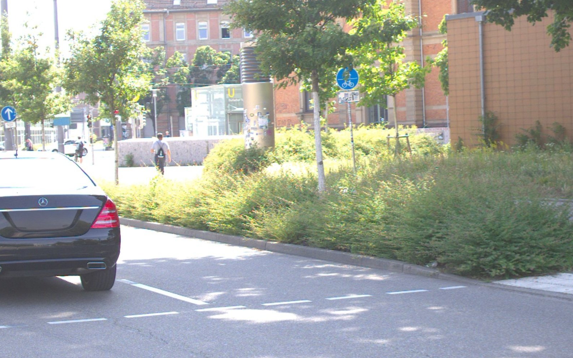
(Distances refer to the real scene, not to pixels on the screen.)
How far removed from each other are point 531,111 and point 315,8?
73.1ft

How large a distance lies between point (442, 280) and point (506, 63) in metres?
27.1

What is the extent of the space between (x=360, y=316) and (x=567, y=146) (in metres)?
21.9

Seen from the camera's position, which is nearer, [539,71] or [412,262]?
[412,262]

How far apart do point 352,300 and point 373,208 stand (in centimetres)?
369

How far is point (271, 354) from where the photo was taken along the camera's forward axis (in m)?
9.07

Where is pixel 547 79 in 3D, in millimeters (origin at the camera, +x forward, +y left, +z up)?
(38617, -8120, 3085)

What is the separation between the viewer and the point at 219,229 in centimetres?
2095

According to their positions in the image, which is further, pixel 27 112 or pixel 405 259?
pixel 27 112

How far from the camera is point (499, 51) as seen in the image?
131 ft

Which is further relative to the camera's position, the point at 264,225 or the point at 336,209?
the point at 264,225

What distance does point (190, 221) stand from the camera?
22.1m

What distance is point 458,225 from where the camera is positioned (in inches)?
549

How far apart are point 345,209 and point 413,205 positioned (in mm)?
1499

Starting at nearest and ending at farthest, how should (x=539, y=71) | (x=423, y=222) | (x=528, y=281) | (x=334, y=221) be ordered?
1. (x=528, y=281)
2. (x=423, y=222)
3. (x=334, y=221)
4. (x=539, y=71)

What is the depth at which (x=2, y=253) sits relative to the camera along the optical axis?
11456mm

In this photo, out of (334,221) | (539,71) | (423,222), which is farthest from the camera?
(539,71)

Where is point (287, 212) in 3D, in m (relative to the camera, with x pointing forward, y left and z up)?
(17.89, -0.02, -0.48)

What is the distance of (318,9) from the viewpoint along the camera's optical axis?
1779 cm

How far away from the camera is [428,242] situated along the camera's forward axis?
14.4 meters

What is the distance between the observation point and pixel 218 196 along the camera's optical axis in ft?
69.3

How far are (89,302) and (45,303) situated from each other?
424 mm

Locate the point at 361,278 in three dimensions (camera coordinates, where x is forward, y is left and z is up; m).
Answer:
(14.06, -0.84, -1.12)
